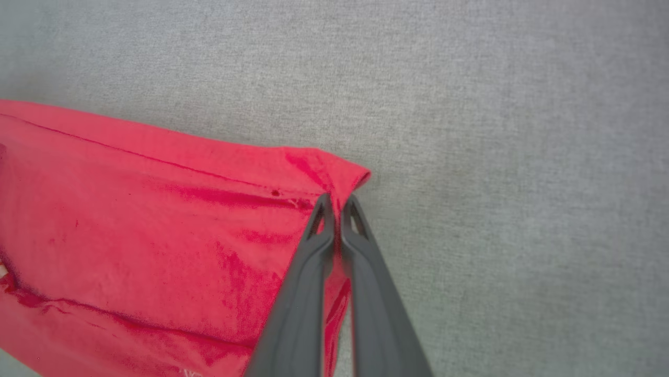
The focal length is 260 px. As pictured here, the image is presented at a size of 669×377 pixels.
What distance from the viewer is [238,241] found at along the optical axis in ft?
0.55

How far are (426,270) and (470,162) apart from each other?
0.07 metres

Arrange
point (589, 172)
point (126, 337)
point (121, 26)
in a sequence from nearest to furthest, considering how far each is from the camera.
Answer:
point (589, 172)
point (126, 337)
point (121, 26)

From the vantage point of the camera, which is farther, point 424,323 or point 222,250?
point 222,250

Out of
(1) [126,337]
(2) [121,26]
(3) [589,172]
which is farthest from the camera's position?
(2) [121,26]

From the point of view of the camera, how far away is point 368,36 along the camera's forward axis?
170mm

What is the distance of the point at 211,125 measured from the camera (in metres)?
0.18

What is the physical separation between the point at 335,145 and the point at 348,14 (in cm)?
9.7

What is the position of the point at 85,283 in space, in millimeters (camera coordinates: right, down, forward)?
(-190, 75, 186)

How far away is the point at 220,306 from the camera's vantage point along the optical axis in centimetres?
16.2

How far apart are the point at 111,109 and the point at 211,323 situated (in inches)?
7.45

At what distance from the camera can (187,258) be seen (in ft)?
0.57

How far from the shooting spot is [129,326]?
0.17 meters

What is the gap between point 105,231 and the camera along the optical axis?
7.63 inches

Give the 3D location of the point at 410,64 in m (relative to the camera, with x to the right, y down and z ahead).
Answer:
(0.049, -0.076, 0.161)

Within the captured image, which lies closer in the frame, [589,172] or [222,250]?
[589,172]

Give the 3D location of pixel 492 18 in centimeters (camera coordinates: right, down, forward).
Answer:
(10.1, -10.6, 15.8)

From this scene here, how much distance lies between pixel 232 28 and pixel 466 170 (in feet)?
0.65

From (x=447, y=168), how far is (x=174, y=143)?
0.19 metres

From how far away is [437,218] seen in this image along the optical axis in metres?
0.14

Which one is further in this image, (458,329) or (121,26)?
(121,26)

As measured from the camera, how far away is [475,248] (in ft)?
0.45

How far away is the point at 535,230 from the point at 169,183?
238 mm
